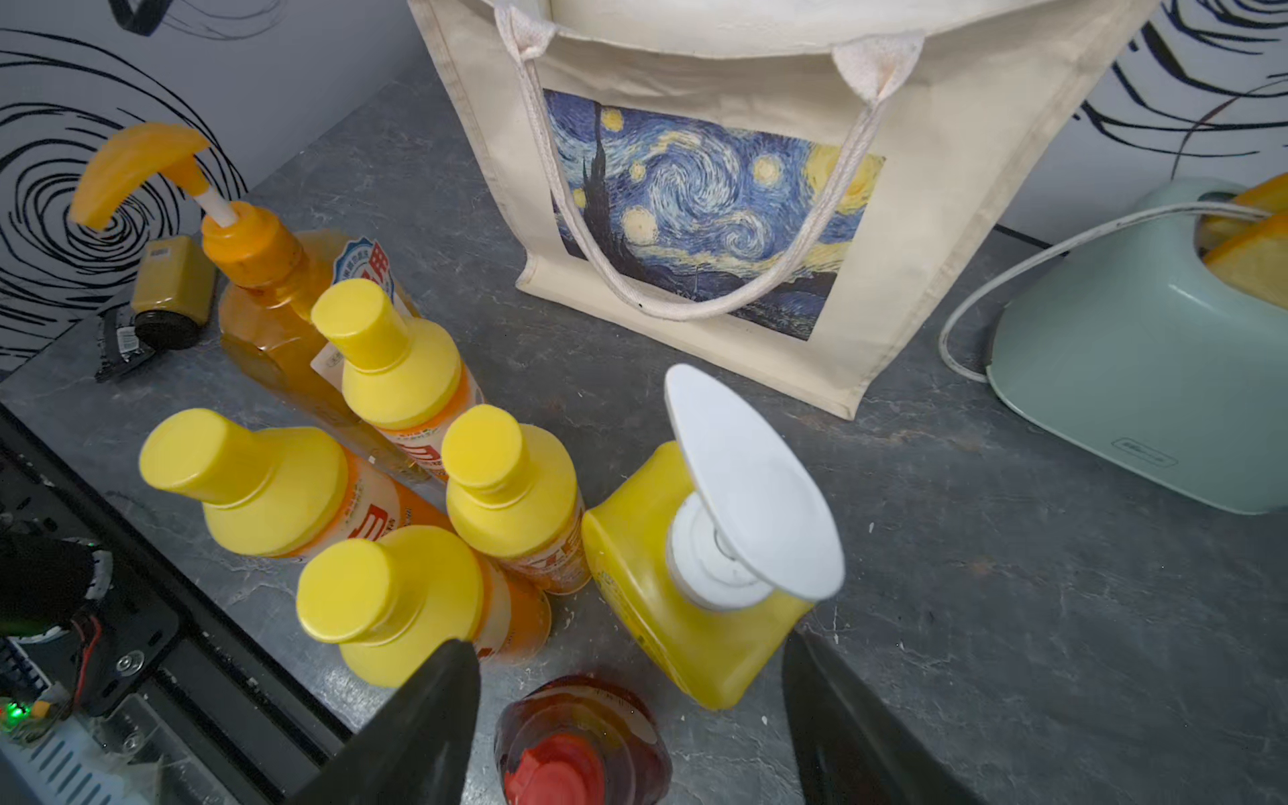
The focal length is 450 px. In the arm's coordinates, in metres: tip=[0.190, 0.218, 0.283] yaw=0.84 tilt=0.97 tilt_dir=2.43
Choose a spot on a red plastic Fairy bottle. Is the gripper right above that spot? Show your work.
Red plastic Fairy bottle: at (581, 746)
Spot straight below the gripper: (640, 664)
Offset right in the image ~ -0.020 m
Offset up in the image ~ -0.024 m
Image right, in the arm's axes = (cos(yaw), sin(yaw)) = (cos(0.84), sin(0.84)) = (0.667, 0.745)
Image up, in the arm's axes = (-sin(yaw), cos(yaw)) = (-0.745, 0.667)
Move = offset right * image right + offset up * image up = -0.020 * (0.667, 0.745) + (-0.024) * (-0.745, 0.667) = (0.005, -0.031) m
Goal = tip + move = (0.190, 0.218) + (0.005, -0.031) = (0.195, 0.187) m
Length of the move = sqrt(0.005**2 + (-0.031)**2) = 0.031 m
Lined up (within 0.02 m)? 0.031 >= 0.02, so no
